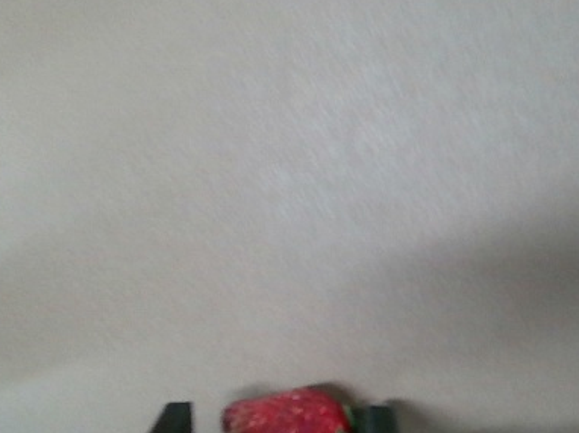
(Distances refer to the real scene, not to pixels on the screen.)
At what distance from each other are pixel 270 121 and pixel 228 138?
1.4 cm

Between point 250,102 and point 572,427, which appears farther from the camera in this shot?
point 250,102

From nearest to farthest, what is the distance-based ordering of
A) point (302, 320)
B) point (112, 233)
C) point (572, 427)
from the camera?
point (572, 427), point (302, 320), point (112, 233)

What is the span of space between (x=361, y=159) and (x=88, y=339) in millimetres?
107

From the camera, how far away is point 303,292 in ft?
0.54

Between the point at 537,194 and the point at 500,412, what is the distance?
0.06m

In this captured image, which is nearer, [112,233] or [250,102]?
[250,102]

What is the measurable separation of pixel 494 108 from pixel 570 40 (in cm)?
2.3

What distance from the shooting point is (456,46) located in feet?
0.47

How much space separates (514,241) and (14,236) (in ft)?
0.53

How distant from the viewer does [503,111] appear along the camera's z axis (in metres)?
0.14

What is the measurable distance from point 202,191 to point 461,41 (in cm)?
8.3

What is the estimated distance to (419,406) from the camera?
0.15 m

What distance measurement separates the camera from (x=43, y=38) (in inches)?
7.61

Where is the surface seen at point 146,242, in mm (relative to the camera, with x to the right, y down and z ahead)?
(-44, 8, 182)

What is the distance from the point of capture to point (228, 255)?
0.563 feet

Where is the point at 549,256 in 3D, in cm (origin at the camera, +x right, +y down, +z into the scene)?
(6.3, 1.0, 13.8)

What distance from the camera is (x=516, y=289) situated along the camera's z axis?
14.2cm

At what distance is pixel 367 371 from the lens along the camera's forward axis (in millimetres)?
157

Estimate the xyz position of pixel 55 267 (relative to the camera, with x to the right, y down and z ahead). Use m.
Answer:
(-0.077, 0.017, 0.196)

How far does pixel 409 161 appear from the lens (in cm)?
15.0

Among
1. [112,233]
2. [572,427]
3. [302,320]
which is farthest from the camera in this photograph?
[112,233]
